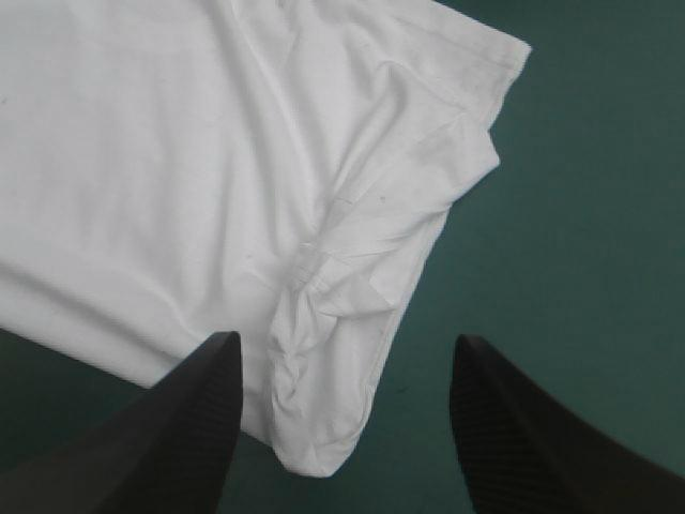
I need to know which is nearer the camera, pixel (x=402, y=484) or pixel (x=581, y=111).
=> The closer one is pixel (x=402, y=484).
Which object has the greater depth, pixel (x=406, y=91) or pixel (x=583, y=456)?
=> pixel (x=406, y=91)
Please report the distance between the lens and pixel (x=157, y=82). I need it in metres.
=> Maybe 0.357 metres.
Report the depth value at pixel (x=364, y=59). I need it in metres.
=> That's 0.369 metres.
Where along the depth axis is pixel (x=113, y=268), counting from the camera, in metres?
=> Its depth is about 0.332 metres.
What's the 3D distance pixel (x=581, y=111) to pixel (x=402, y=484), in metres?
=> Somewhere around 0.273 metres.
